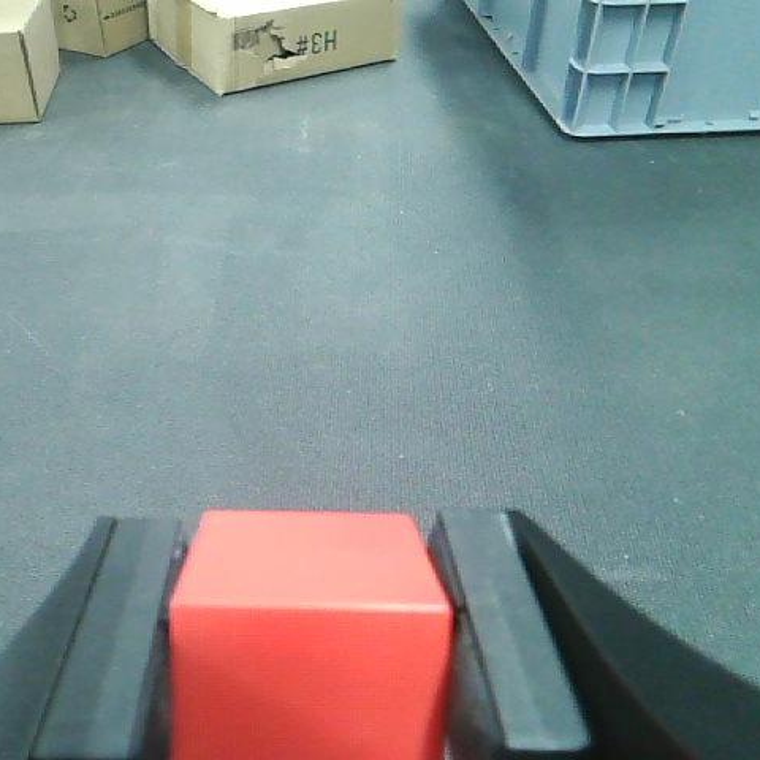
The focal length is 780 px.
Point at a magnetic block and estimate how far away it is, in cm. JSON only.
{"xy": [311, 618], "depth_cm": 9.1}
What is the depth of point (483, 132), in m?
0.793
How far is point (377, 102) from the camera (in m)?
0.862
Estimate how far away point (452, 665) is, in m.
0.092
